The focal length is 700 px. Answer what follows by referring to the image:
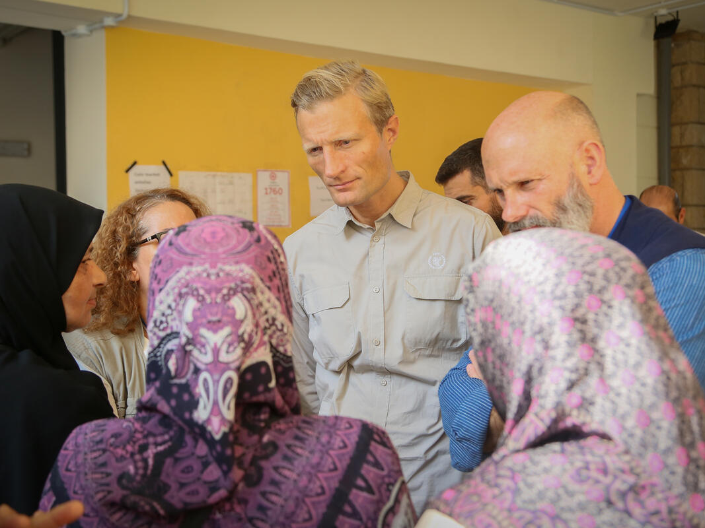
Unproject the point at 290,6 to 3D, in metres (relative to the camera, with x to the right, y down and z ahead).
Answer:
(-0.38, -1.59, 4.36)

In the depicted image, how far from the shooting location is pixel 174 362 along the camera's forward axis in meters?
1.02

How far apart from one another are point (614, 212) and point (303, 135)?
91 cm

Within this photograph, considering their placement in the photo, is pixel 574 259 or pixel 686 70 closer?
pixel 574 259

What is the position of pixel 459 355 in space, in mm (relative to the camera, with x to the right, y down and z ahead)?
(300, 256, 1970)

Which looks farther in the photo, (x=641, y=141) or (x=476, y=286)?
(x=641, y=141)

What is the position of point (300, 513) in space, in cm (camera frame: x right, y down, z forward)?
(-8, 37, 104)

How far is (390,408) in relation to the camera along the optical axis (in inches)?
76.1

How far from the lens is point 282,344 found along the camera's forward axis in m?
1.13

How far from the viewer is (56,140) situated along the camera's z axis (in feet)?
13.9

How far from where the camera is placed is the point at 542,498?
95 centimetres

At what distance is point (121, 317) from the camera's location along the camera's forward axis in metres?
2.27

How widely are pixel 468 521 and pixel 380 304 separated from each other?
1.05 metres

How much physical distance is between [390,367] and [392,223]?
0.42 meters

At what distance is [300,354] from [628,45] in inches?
200

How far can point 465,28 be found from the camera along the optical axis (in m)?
5.13

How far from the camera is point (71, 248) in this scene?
5.52 ft

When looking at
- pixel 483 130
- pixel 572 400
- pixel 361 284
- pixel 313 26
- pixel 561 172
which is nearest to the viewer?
pixel 572 400

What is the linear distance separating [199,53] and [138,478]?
12.0ft

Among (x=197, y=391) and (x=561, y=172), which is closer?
(x=197, y=391)

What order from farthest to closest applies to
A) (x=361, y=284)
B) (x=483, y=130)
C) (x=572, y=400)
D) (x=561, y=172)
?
(x=483, y=130)
(x=361, y=284)
(x=561, y=172)
(x=572, y=400)

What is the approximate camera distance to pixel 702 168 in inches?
246

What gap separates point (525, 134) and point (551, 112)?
0.08 meters
